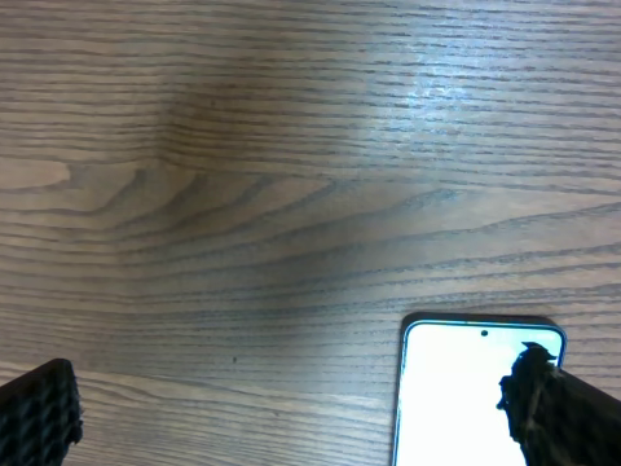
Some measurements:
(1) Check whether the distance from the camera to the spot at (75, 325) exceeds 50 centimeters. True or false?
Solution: false
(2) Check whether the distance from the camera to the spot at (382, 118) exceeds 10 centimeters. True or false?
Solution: true
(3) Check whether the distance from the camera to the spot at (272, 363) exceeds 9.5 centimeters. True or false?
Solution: true
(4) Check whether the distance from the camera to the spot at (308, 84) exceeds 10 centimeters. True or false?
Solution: true
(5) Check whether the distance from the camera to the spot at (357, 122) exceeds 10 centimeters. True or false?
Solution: true
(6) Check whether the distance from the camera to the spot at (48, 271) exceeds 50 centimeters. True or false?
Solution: false
